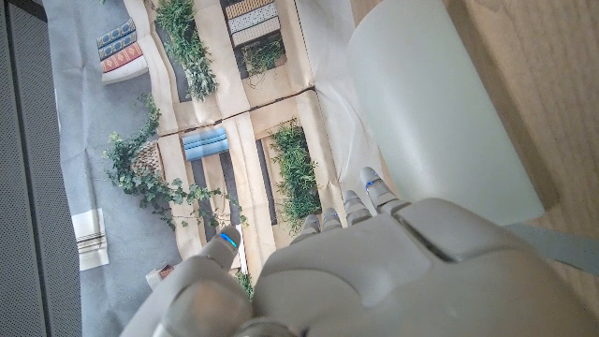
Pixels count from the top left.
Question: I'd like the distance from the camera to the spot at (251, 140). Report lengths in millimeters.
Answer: 547 millimeters

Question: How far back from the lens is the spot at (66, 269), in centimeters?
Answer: 53 centimeters

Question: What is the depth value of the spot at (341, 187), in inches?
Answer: 20 inches

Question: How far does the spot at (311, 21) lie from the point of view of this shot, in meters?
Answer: 0.51 meters

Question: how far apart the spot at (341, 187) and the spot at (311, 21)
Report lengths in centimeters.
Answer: 38 centimeters

